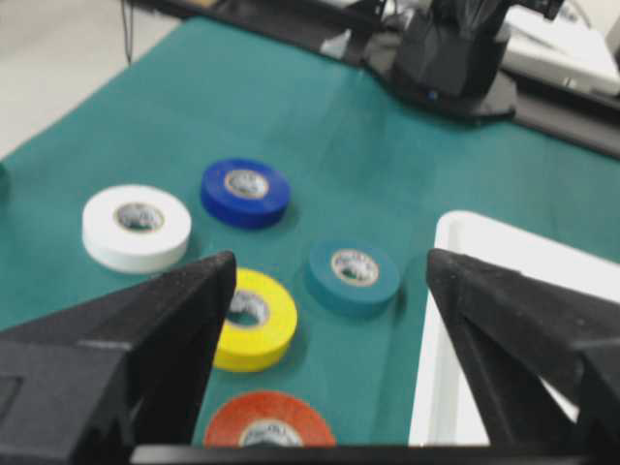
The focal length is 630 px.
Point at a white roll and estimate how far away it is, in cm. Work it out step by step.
Position in the image: (137, 228)
Edge pixels: (82, 229), (190, 229)
Apparent span = 190 - 82 = 108 px
Real span ≈ 7.4 cm
Depth = focal length * real span / apparent span = 630 * 7.4 / 108 = 43.2 cm
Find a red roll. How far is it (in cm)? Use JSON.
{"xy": [269, 426], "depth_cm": 35.8}
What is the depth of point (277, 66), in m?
0.745
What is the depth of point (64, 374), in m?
0.080
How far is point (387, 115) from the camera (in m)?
0.721
